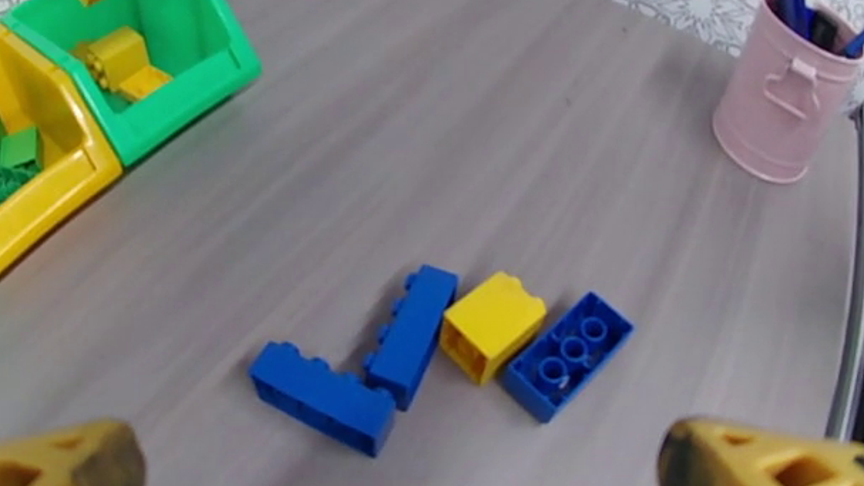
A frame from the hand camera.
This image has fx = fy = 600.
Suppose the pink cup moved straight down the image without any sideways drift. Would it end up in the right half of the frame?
yes

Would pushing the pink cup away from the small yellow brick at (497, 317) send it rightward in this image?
yes

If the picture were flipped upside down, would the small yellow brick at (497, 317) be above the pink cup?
yes

